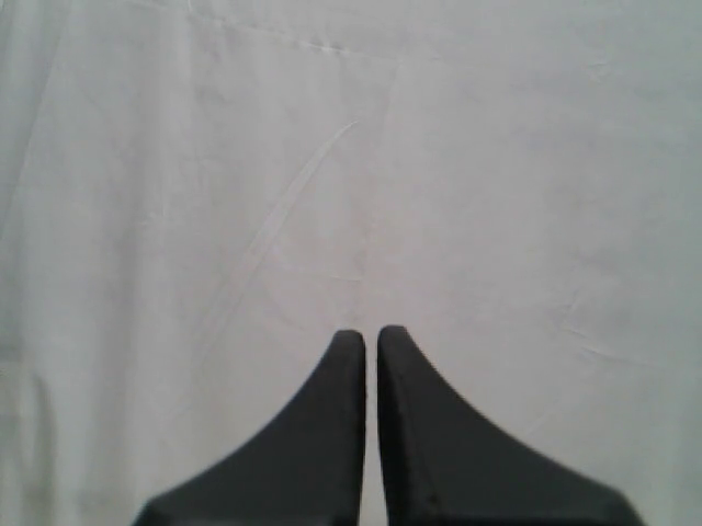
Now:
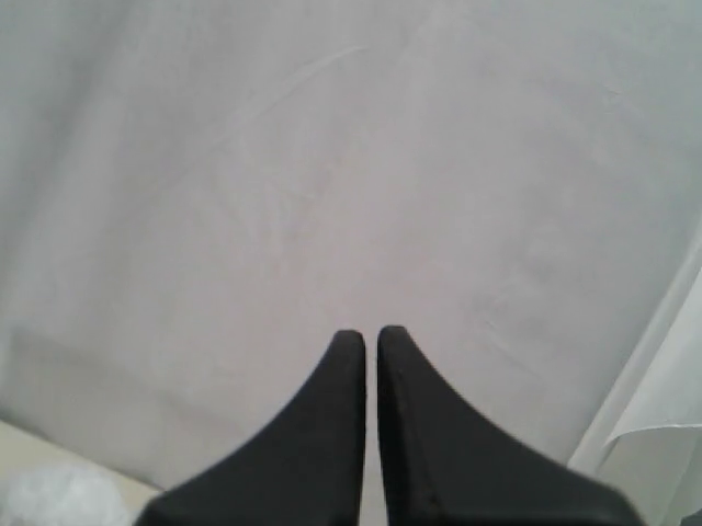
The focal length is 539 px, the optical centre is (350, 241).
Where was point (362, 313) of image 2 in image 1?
[446, 367]
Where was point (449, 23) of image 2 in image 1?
[417, 75]
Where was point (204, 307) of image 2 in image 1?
hidden
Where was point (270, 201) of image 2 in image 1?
[321, 294]
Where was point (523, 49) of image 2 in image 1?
[496, 68]
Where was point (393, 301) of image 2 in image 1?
[471, 345]
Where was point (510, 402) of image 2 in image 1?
[630, 402]
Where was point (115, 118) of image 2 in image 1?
[165, 275]
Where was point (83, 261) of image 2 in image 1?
[181, 410]
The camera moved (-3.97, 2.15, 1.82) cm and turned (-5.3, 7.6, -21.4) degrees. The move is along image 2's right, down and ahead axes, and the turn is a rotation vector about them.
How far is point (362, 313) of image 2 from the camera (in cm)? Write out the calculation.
In image 1: (446, 367)
Lens distortion: small
With the camera's turn undone = (446, 367) rotated by (5.3, -7.6, 21.4) degrees = (332, 328)
Disparity in x = 332 - 362 = -30 px
Pixels from centre = 332 - 350 = -18 px
Depth = (focal length * move right - pixels from centre * move ahead) / disparity = (539 * (-3.97) - (-18) * 1.82) / (-30) = (-2139.83 - (-32.76)) / (-30) = -2107.07 / (-30) = 70.2 cm
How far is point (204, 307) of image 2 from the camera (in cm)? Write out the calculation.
In image 1: hidden, so can't triangulate
Depth ≈ 70.3 cm
